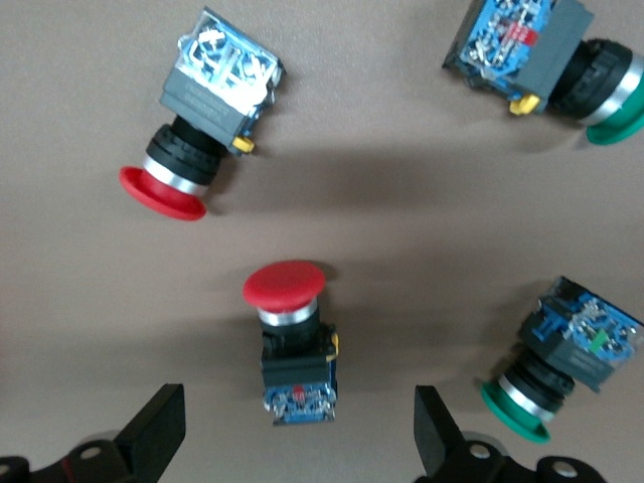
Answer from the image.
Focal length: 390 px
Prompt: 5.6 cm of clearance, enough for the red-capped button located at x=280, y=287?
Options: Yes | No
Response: Yes

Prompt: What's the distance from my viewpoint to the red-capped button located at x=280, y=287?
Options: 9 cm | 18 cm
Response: 18 cm

